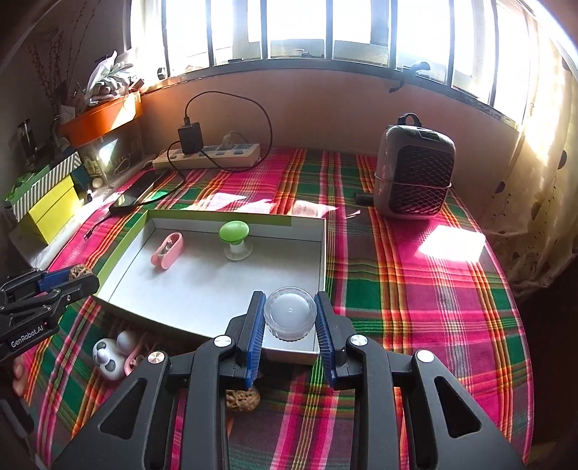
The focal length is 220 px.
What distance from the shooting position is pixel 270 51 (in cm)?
36.9

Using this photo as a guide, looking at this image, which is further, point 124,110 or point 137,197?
point 124,110

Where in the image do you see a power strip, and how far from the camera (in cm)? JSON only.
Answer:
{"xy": [206, 156], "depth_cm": 41.4}

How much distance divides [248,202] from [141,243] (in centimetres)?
16.9

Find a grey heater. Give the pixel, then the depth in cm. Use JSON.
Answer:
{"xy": [414, 174], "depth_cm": 23.8}

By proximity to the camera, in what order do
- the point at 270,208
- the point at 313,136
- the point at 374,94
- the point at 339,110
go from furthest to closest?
the point at 313,136 > the point at 339,110 > the point at 374,94 > the point at 270,208

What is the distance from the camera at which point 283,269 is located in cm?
23.4

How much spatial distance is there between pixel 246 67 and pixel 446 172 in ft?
1.501

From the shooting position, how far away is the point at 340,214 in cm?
30.4

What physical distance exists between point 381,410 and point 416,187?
10.89 inches

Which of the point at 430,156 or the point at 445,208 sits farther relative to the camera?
the point at 445,208

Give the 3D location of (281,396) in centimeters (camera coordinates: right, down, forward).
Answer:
(-0.4, 12.0, 14.4)

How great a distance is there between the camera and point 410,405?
0.050 m

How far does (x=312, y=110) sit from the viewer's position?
1.420 feet

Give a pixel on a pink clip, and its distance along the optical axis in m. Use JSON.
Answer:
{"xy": [132, 362], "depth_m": 0.140}

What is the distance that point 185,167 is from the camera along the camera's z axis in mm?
436

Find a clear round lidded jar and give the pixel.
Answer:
(289, 316)

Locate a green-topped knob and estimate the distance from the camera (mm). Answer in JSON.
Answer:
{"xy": [235, 237], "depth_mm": 226}

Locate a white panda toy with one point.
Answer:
(107, 358)

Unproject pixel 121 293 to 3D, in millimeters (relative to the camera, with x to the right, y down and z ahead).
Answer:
(-197, 60, 206)

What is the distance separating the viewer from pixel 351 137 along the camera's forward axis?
45.6 cm

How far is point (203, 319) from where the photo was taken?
0.191 m

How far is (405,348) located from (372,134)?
44.5 cm
